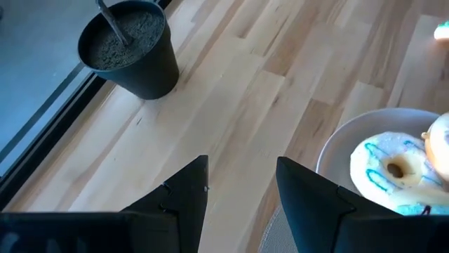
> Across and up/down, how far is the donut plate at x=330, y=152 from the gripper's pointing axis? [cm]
11.5 centimeters to the right and 6.5 centimeters down.
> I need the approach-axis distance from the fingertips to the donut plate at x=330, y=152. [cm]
15.2 centimeters.
